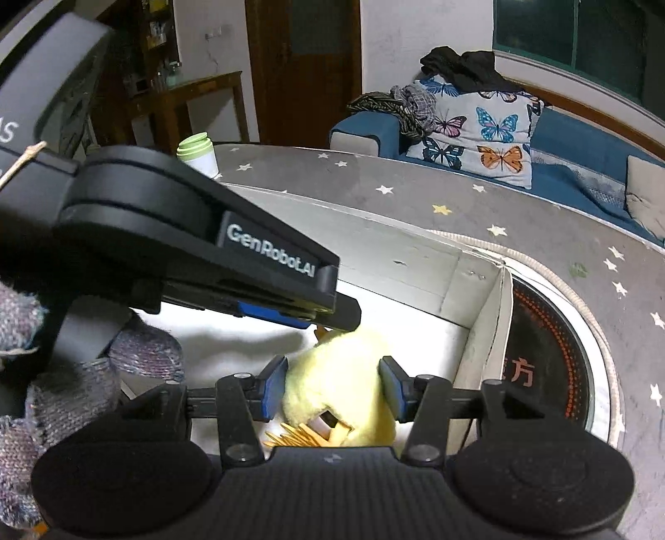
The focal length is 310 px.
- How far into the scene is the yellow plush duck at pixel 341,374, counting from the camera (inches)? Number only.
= 5.1
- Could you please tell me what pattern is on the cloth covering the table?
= The grey tablecloth has a pattern of scattered stars, mostly white.
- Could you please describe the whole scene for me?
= A black gripper is holding a fluffy yellow object over an open white box on a table with a grey cloth. A gloved hand is at the left, and behind the table there are a blue sofa with cushions, a wooden door and a dark window.
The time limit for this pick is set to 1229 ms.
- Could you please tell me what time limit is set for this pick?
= 1229 ms
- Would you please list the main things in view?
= Gripper, fluffy yellow object, open box, lidded jar, table, sofa, cushions, door, window, gloved hand
